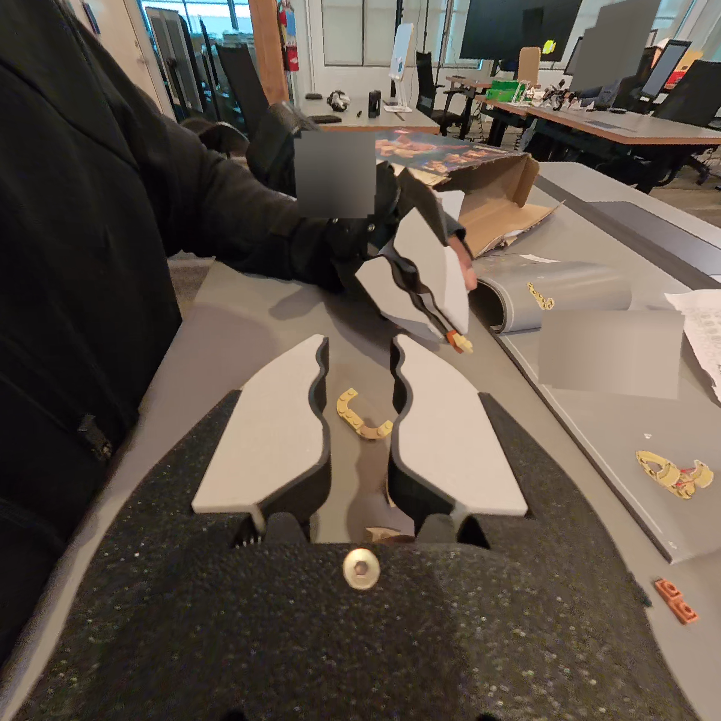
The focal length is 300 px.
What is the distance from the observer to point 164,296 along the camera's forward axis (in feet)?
0.865

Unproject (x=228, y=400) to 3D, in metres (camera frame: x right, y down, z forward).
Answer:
(-0.039, 0.012, 0.090)

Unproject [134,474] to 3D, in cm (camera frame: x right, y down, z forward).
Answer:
(-14.3, 7.2, 19.1)

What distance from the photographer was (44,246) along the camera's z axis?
0.158 m

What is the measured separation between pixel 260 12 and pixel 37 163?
295.3cm

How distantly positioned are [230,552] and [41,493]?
0.171 m

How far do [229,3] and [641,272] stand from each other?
6576 mm

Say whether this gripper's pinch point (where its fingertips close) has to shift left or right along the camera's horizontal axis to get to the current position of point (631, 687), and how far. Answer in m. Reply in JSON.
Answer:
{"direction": "right", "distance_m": 0.035}

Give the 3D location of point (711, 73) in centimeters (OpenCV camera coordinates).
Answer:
(230.5, -188.3, 198.7)

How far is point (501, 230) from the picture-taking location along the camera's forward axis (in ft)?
1.462

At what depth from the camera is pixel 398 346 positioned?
118mm

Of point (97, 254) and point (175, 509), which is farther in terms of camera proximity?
point (97, 254)

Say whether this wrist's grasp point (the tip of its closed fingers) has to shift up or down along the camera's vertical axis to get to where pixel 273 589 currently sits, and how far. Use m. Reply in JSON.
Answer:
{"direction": "down", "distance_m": 0.045}

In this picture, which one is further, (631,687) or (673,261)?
(673,261)

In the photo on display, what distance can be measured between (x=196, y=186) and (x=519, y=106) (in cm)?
351.1

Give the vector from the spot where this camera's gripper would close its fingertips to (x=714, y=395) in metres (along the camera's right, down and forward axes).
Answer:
(0.281, 0.038, 0.096)

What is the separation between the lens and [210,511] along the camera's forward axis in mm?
62

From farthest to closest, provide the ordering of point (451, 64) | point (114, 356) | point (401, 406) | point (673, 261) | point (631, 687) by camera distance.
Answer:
point (451, 64), point (673, 261), point (114, 356), point (401, 406), point (631, 687)

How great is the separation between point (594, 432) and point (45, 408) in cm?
33.2

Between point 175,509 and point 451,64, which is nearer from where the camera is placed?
point 175,509

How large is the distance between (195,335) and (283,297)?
0.310 ft

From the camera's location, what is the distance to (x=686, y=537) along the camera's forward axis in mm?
168

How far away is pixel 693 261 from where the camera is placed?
39.7 cm

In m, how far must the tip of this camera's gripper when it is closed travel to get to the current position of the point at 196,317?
0.230

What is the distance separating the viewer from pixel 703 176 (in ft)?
11.099

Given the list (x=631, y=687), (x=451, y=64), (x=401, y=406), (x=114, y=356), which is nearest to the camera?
(x=631, y=687)

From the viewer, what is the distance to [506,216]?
0.485 metres
